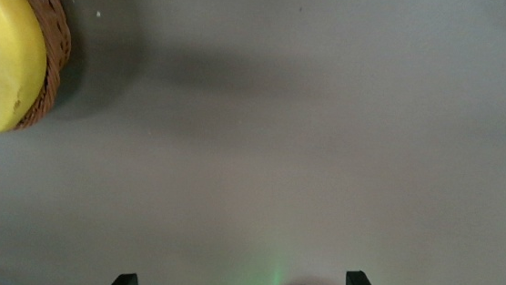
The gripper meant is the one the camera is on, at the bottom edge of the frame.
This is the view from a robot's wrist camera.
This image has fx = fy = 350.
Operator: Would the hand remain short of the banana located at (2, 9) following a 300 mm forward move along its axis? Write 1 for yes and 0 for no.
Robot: 0
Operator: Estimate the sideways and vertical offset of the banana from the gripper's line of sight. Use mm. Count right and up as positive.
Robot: [-190, 154]
